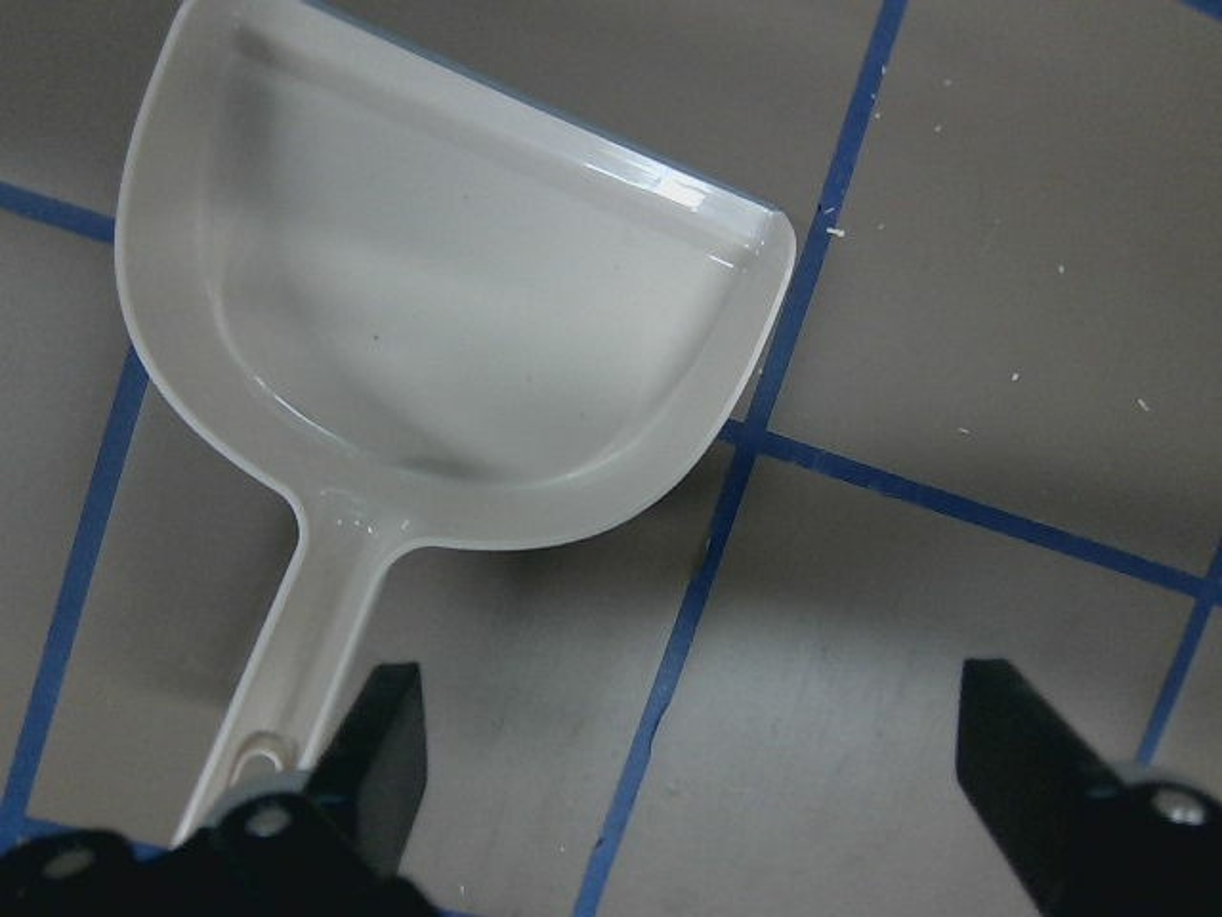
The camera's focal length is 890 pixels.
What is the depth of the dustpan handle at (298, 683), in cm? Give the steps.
Physical span ≈ 3.1 cm
Edge pixels: (246, 663), (337, 698)
Apparent span = √((337 - 246)² + (698 - 663)²) = 97 px
Depth = focal length × physical span / apparent span = 890 × 3.1 / 97 = 28.4 cm
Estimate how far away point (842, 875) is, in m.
0.411
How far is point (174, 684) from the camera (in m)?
0.352
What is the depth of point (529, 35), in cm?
34.3
